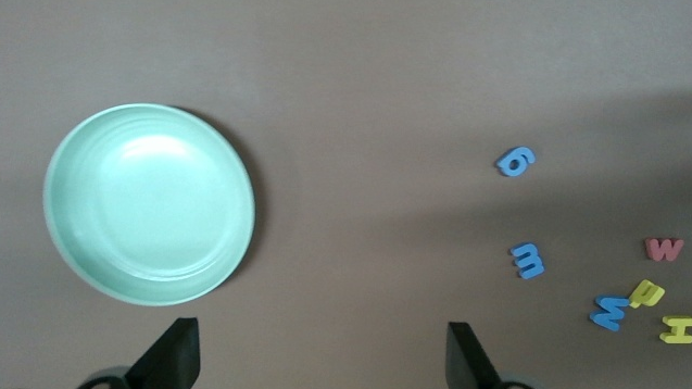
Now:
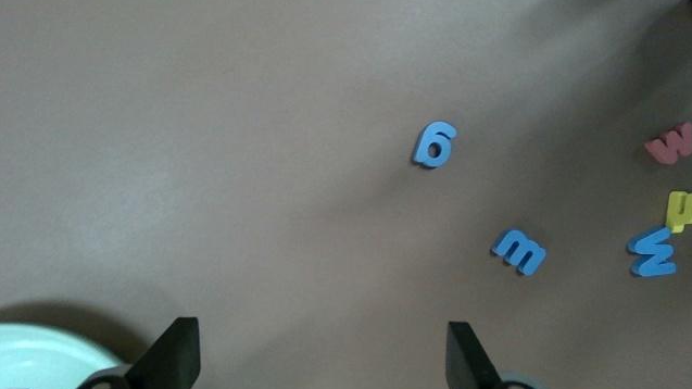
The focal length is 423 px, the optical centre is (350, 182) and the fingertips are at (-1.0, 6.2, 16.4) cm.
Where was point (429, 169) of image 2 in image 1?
[504, 176]
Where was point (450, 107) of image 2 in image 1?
[538, 142]
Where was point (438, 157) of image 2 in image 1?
[514, 170]
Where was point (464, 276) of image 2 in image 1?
[483, 256]
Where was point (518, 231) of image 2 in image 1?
[534, 247]
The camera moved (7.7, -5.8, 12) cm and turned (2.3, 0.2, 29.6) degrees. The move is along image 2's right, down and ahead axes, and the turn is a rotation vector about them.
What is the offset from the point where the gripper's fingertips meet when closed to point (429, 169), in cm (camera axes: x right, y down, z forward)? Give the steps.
In image 1: (504, 176)
Lens distortion: small
Without the rotation = (504, 176) rotated by (-2.3, -0.2, -29.6) degrees = (483, 118)
Parallax in x = 483 - 429 = 54 px
Pixels from centre = 483 - 350 = 133 px
Depth = (focal length · move right - pixels from centre · move ahead) / parallax = (423 · 7.7 - 133 · 12) / 54 = (3257.1 - 1596) / 54 = 1661.1 / 54 = 30.8 cm
Right of the camera = (x - centre x) · depth / focal length = (429 - 350) · 30.8 / 423 = 5.8 cm
Down from the camera = (y - centre y) · depth / focal length = (169 - 182) · 30.8 / 423 = -0.9 cm
Offset = (right, down, depth) - fingertips = (5.8, -0.9, 30.8) - (-1.0, 6.2, 16.4) = (6.8, -7.1, 14.4) cm
Would closing now pinch that exact spot? no
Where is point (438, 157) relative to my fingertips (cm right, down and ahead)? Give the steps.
In image 1: (514, 170)
Lens distortion: small
Without the rotation = (514, 170) rotated by (-2.3, -0.2, -29.6) degrees = (489, 108)
Parallax in x = 489 - 438 = 51 px
Pixels from centre = 489 - 350 = 139 px
Depth = (focal length · move right - pixels from centre · move ahead) / parallax = (423 · 7.7 - 139 · 12) / 51 = (3257.1 - 1668) / 51 = 1589.1 / 51 = 31.2 cm
Right of the camera = (x - centre x) · depth / focal length = (438 - 350) · 31.2 / 423 = 6.5 cm
Down from the camera = (y - centre y) · depth / focal length = (157 - 182) · 31.2 / 423 = -1.8 cm
Offset = (right, down, depth) - fingertips = (6.5, -1.8, 31.2) - (-1.0, 6.2, 16.4) = (7.5, -8.0, 14.8) cm
Would closing now pinch that exact spot? no
